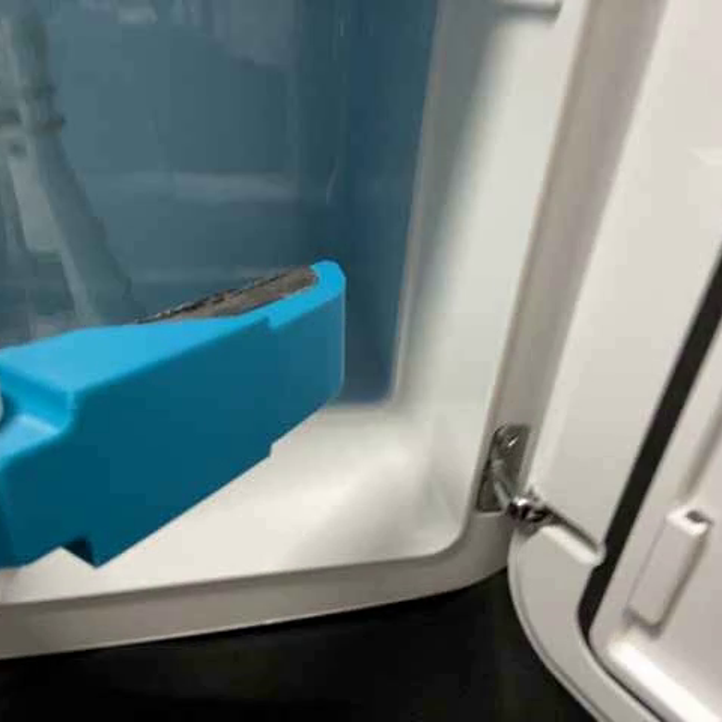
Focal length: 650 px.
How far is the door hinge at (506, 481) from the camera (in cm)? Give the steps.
Physical size ≈ 2.6 cm
Edges: (493, 434), (518, 523)
Size in pixels = √((518 - 493)² + (523 - 434)²) = 92 px
Distance = focal length × physical size / size in pixels = 650 × 2.6 / 92 = 18.4 cm
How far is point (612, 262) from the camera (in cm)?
15.3
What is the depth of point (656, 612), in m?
0.168
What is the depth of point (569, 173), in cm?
15.3
